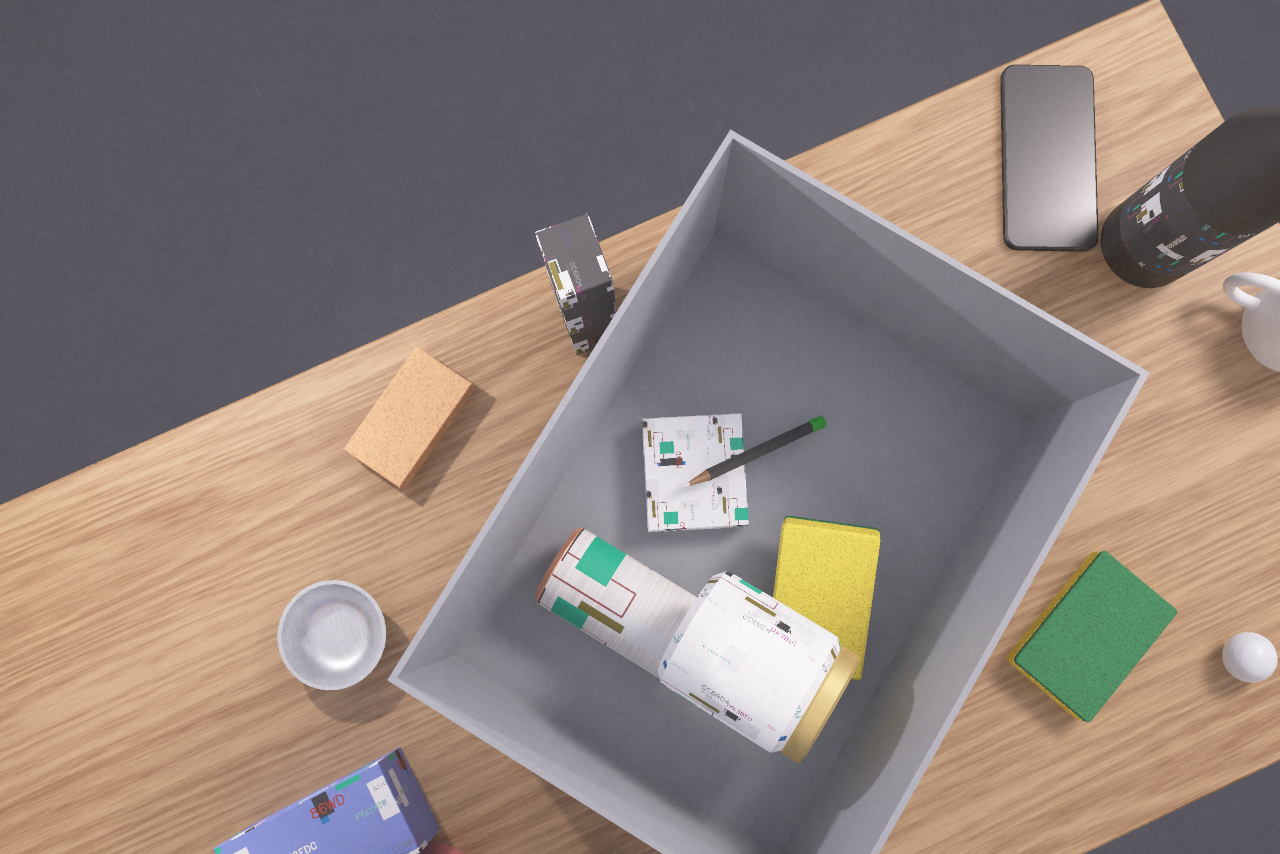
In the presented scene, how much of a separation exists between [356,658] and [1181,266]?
0.695m

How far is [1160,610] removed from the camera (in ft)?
2.987

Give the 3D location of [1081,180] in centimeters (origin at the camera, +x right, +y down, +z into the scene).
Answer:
(35.8, -20.0, 97.2)

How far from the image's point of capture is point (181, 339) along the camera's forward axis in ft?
5.738

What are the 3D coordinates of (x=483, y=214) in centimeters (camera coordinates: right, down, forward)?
(-23.1, -31.4, 177.1)

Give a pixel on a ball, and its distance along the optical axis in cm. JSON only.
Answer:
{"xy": [1249, 657], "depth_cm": 89.6}

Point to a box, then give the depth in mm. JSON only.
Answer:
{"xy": [348, 817], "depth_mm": 842}

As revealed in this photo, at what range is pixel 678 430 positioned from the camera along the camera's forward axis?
0.924m

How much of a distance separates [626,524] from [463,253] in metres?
0.919

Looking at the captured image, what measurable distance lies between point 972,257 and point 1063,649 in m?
0.317

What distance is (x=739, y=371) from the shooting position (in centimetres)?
95.8

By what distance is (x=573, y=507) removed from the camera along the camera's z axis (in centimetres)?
94.5

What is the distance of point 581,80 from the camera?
5.894 feet

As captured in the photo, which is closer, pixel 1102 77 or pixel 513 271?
pixel 1102 77

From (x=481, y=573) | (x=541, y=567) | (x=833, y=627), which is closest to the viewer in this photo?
(x=481, y=573)

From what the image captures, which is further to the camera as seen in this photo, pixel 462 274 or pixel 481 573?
pixel 462 274

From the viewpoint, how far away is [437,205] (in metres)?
1.773

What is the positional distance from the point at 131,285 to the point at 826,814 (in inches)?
53.30

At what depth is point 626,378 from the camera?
95.8 centimetres
